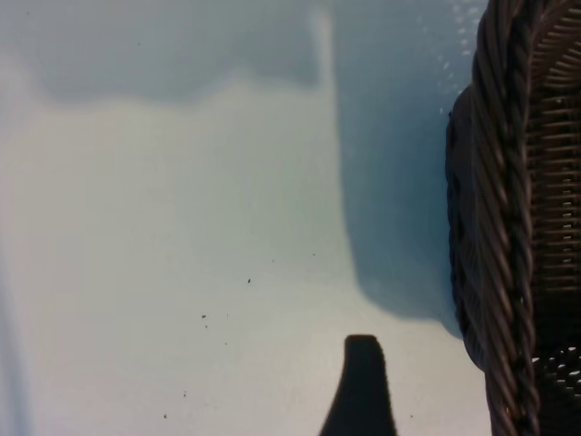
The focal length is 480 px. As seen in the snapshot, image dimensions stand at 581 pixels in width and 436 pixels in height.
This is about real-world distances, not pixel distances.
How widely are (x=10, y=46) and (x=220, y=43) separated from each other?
110 mm

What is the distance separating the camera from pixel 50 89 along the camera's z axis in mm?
261

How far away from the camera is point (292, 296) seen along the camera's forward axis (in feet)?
0.950

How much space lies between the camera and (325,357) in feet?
0.974

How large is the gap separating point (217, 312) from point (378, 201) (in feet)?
0.383

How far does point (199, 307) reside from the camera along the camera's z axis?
284mm

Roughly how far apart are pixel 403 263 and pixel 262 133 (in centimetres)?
11.7

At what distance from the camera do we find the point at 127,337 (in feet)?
0.926

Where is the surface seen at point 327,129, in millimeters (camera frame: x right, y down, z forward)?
(22, -52, 279)

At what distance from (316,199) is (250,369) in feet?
0.363

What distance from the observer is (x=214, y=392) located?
0.292 metres

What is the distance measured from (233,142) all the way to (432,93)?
122mm

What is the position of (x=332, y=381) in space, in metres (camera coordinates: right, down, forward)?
(0.026, 0.101, 0.299)

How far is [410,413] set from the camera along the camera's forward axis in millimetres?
308

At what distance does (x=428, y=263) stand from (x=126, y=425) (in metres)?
0.206

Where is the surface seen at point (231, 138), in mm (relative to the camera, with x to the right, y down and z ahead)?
(-34, -46, 273)

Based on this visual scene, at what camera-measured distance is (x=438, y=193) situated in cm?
29.3

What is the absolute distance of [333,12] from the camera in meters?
0.270
